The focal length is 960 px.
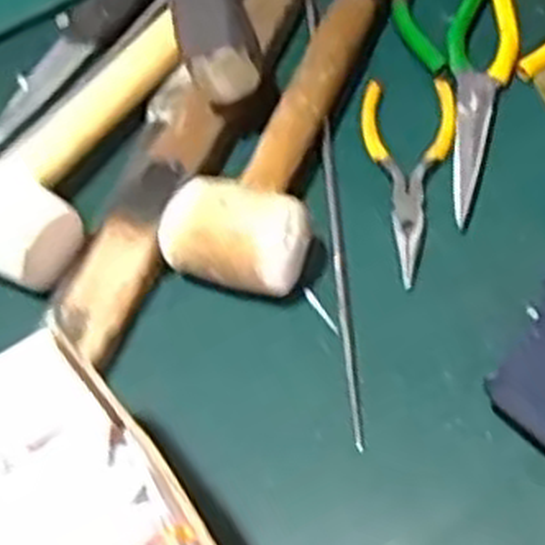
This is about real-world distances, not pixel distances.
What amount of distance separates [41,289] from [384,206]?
167 mm

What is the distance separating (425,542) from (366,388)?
0.07 metres

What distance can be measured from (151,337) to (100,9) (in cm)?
20.8

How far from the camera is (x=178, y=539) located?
373 millimetres

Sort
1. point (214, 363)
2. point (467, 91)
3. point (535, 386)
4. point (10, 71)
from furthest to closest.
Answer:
point (10, 71) → point (467, 91) → point (214, 363) → point (535, 386)

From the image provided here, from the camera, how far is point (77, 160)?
1.588ft

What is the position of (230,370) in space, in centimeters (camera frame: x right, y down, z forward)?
(-1.8, 4.4, 43.1)

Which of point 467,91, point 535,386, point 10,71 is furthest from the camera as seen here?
point 10,71

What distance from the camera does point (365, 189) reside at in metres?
0.48

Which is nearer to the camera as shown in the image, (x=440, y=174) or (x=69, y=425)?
(x=69, y=425)

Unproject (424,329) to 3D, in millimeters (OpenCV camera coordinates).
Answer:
(69, 26, 433)

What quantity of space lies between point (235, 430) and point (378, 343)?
0.07 m

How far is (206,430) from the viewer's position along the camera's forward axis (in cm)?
41.7

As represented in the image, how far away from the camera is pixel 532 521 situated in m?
0.38

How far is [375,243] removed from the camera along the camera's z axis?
1.515ft

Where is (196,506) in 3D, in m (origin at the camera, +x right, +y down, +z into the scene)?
(-0.031, 0.096, 0.394)

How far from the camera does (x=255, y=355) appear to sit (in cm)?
43.4

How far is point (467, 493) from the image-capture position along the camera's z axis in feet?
1.29

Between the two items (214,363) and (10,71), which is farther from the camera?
(10,71)

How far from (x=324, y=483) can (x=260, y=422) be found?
3.9cm

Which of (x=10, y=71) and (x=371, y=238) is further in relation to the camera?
(x=10, y=71)

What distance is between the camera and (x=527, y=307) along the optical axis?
1.408ft
